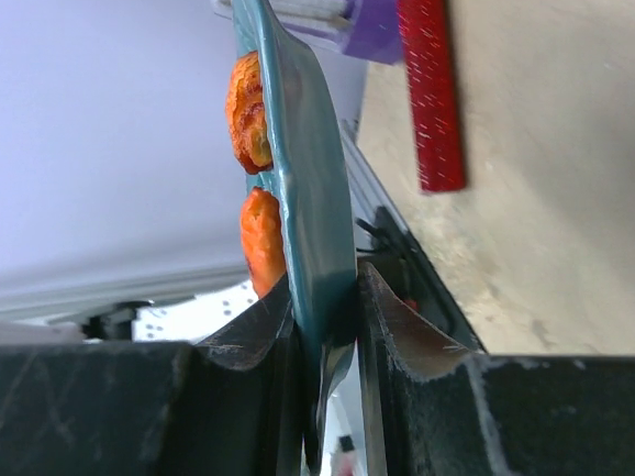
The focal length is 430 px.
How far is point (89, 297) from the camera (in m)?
0.727
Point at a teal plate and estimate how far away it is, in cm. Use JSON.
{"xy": [308, 178], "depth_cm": 10.3}
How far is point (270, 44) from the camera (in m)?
0.099
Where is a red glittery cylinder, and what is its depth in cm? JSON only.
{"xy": [420, 3], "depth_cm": 37.2}
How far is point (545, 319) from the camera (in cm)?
31.5
